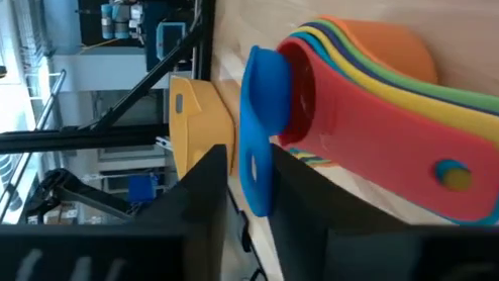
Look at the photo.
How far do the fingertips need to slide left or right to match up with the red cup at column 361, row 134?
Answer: Best guess: 0.051 m right.
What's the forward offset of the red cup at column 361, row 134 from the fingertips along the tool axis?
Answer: About 0.023 m, forward only.
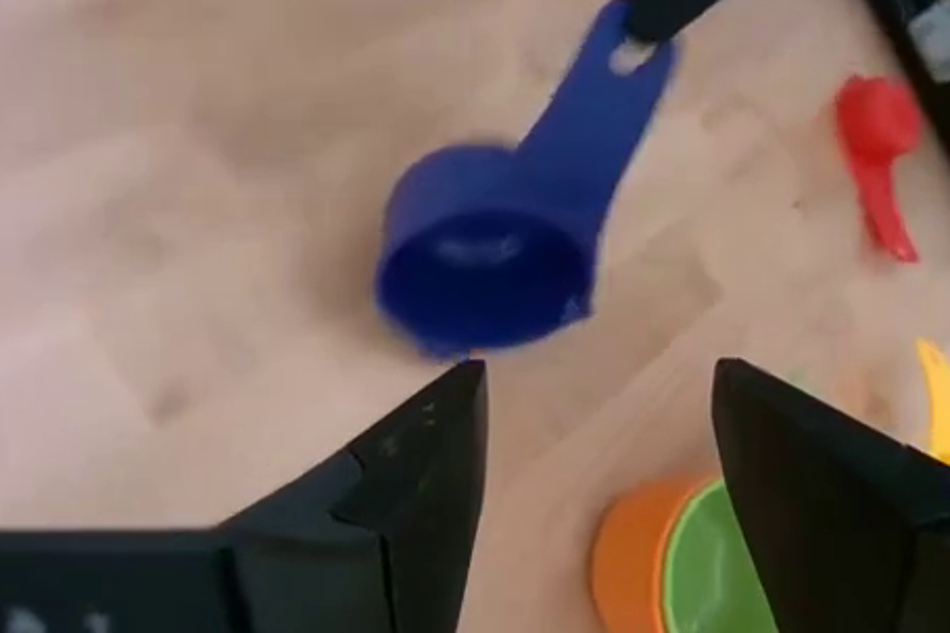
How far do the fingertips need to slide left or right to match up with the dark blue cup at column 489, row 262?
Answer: Best guess: 0.031 m left.
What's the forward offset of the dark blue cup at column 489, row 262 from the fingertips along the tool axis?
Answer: About 0.150 m, forward only.
